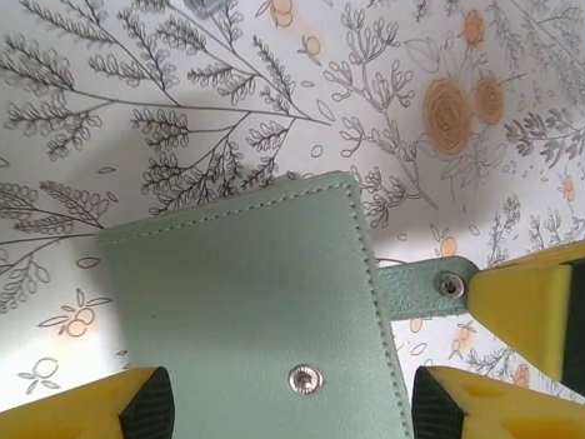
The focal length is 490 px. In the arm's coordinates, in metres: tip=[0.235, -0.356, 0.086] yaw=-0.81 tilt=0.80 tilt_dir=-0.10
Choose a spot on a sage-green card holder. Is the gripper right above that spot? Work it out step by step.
Sage-green card holder: pixel (249, 288)
Going straight down, the gripper lands at: (177, 343)
Error right in the image ≈ 0.012 m
Error up in the image ≈ 0.014 m
Image right, in the arm's axes = (cos(yaw), sin(yaw)) = (cos(-0.81), sin(-0.81)) = (0.689, -0.724)
Image up, in the arm's axes = (-sin(yaw), cos(yaw)) = (0.724, 0.689)
Move = error right × image right + error up × image up = 0.012 × (0.689, -0.724) + 0.014 × (0.724, 0.689) = (0.018, 0.001) m
Target = tip + move = (0.235, -0.356) + (0.018, 0.001) = (0.253, -0.355) m
Length of the move = √(0.018² + 0.001²) = 0.018 m
Lined up (within 0.02 m)? 0.018 < 0.02, so yes
